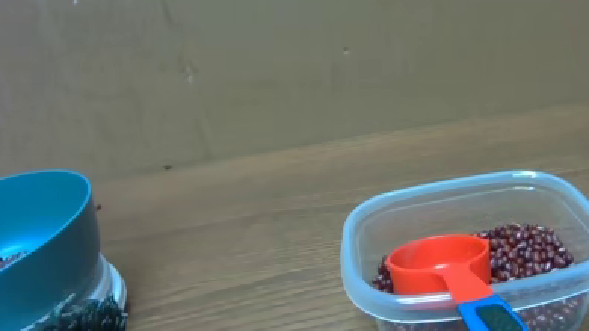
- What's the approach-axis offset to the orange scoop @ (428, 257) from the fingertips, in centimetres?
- Looks like 20.3 centimetres.
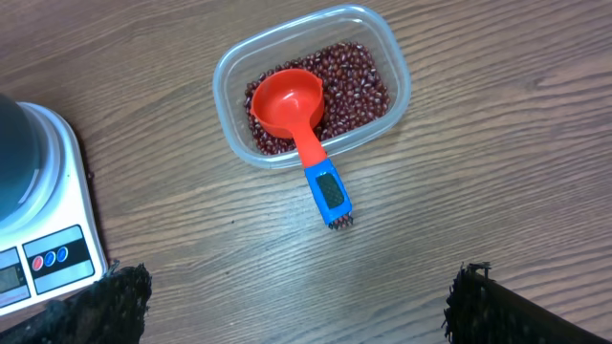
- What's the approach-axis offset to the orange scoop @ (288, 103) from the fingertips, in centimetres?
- Looks like 22.7 centimetres.
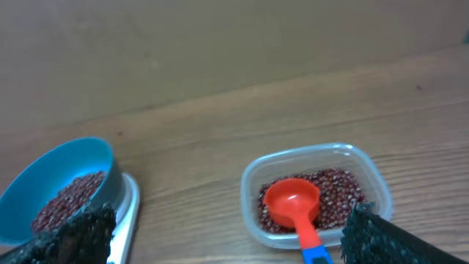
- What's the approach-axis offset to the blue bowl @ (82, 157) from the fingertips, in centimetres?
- Looks like 27.7 centimetres.
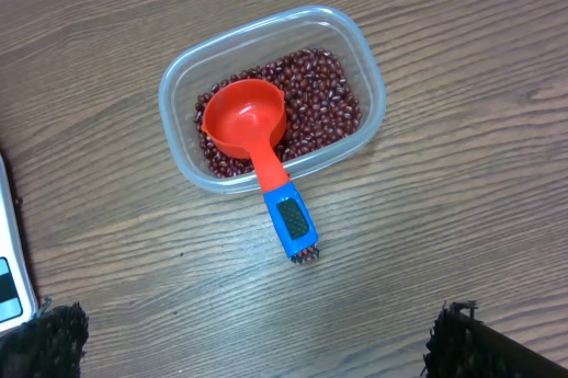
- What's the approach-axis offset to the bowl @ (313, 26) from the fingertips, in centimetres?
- Looks like 23.1 centimetres.
